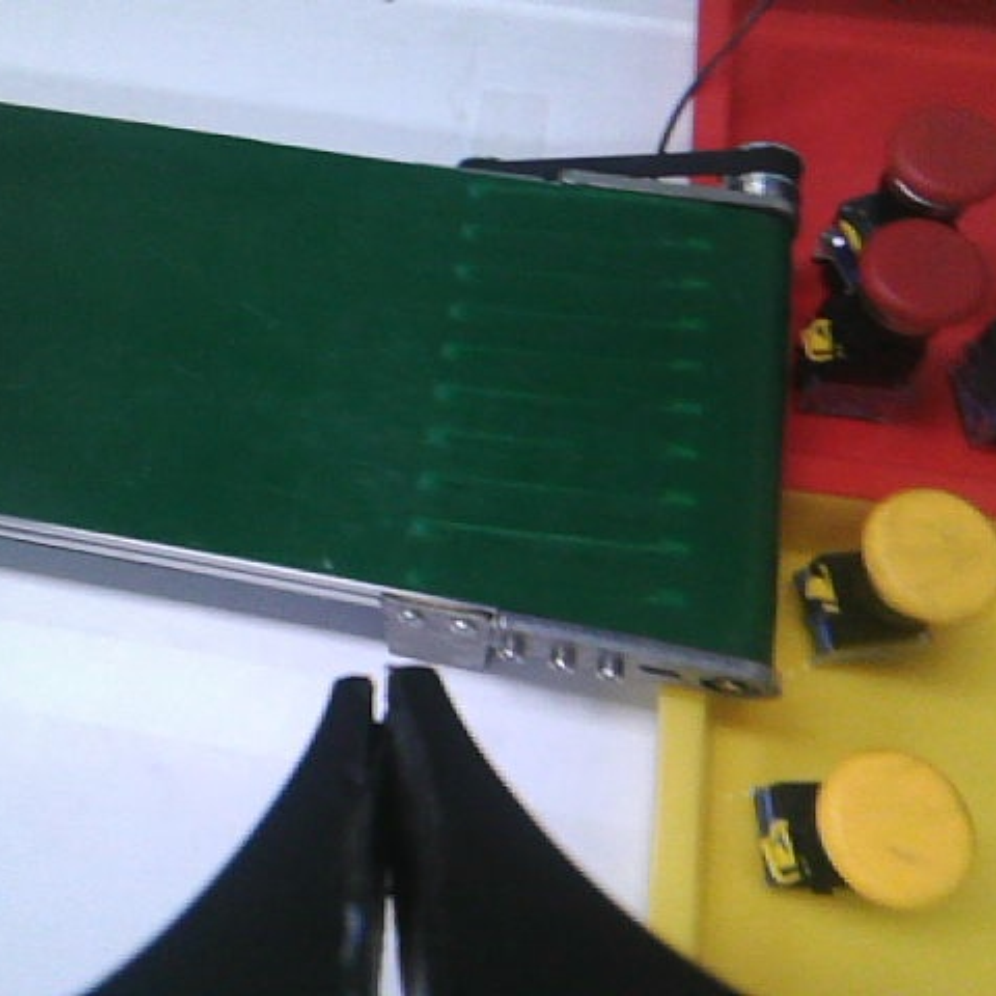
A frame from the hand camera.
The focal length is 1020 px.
**Question:** With the least rotation, the arm should get the yellow button @ (893, 820) off the edge of the image. Should the camera yaw left or right? Format: JSON
**Answer:** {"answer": "left"}

**Question:** If the hand sits mid-frame, which side of it, right or left, has less room to spare because of the yellow tray @ (957, 700)? Format: JSON
**Answer:** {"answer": "right"}

**Question:** For the quickest grab of the yellow button @ (893, 820), should the gripper parked at the right or left edge of the picture be used? Format: JSON
**Answer:** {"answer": "right"}

**Question:** After a quarter turn clockwise of the image, which of the green conveyor belt @ (391, 374) or the yellow button @ (893, 820) lies closer to the left edge? Format: JSON
**Answer:** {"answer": "the yellow button"}

